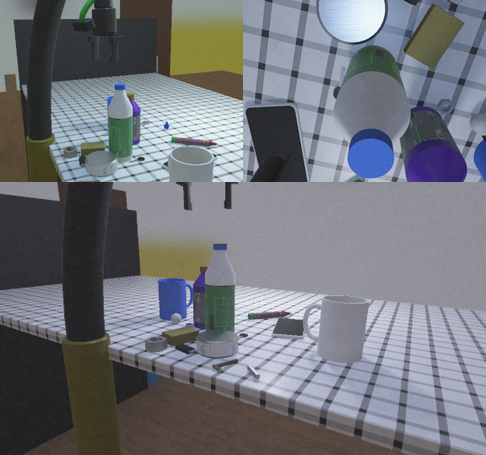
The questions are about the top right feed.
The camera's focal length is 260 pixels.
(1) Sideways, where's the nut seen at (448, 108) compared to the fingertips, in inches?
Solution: Just about 4.0 in to the right.
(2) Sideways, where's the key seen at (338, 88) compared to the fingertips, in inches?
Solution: Just about 2.2 in to the left.
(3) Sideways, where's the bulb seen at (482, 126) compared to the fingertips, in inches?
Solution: Just about 5.7 in to the right.
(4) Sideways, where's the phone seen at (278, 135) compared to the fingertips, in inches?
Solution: Just about 5.9 in to the left.
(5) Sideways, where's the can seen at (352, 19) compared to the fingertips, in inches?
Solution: Just about 1.2 in to the left.
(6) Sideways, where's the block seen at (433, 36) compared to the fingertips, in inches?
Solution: Just about 2.7 in to the right.
